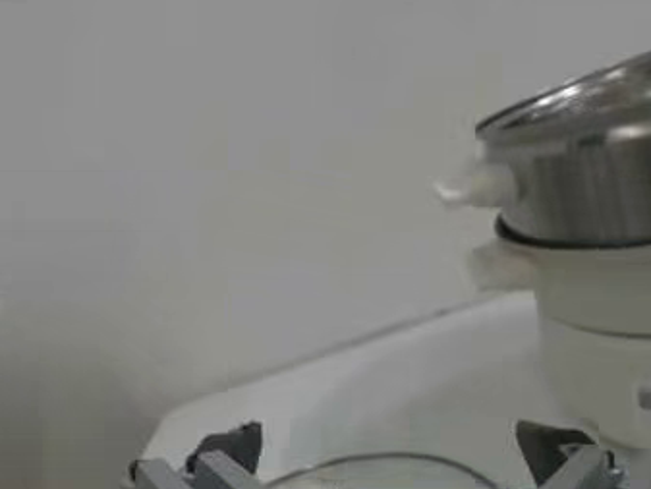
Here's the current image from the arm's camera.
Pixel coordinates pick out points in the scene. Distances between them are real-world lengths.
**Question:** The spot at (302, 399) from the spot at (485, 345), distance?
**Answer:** About 199 millimeters

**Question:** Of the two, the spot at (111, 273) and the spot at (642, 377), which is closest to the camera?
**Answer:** The spot at (642, 377)

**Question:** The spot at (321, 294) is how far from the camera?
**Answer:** About 756 millimeters

